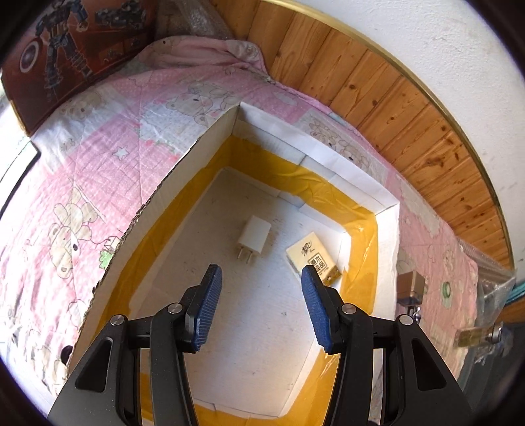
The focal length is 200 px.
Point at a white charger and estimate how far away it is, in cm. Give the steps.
Pixel: (254, 235)
Edge pixels: (241, 234), (263, 245)
Span in pixels = sqrt((263 - 241)^2 + (245 - 234)^2) = 25 px
True span: about 3.0 cm
Distance = focal length * true span / span in pixels = 200 * 3.0 / 25 = 24.0 cm
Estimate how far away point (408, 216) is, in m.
0.40
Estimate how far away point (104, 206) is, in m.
0.22
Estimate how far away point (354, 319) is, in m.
0.07
